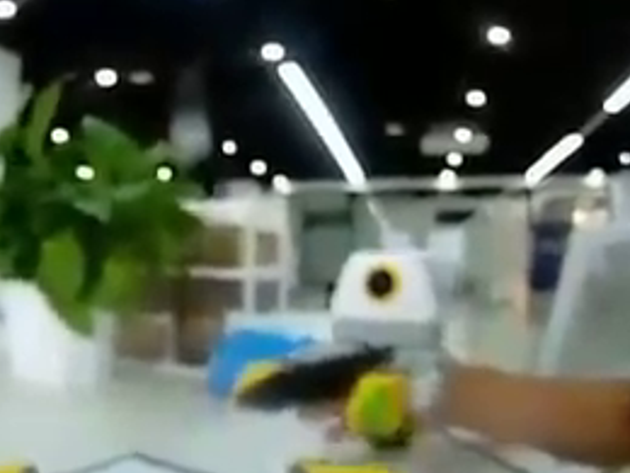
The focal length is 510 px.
- the spot at pixel (493,30) camera range (millimeters): 3239
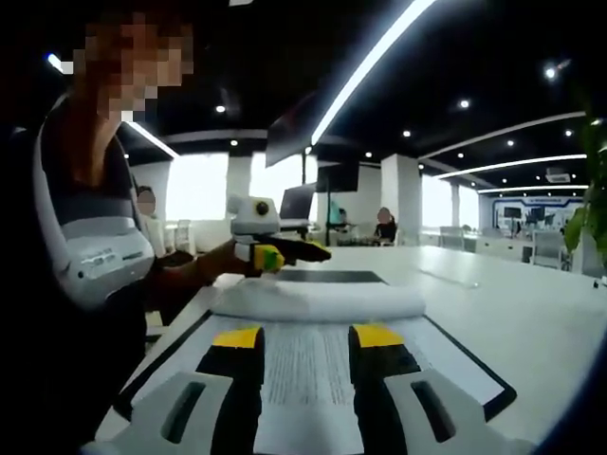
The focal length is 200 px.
- the spot at pixel (222,109) camera range (millimeters): 2771
